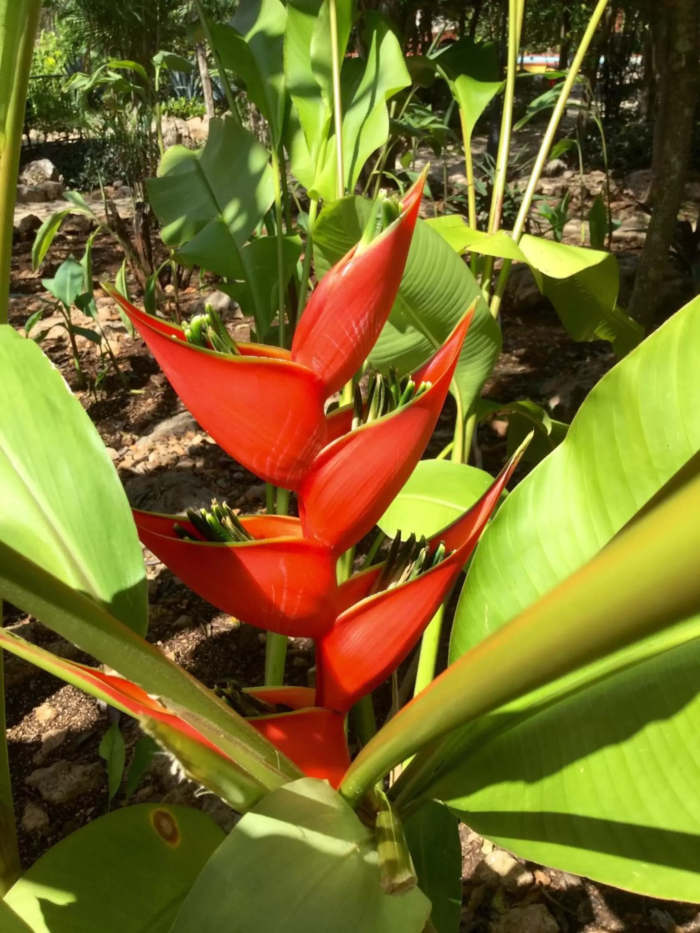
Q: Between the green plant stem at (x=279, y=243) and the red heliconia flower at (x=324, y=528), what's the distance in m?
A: 0.491 meters
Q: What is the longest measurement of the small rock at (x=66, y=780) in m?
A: 0.064 meters
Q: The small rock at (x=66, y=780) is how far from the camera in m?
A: 0.729 meters
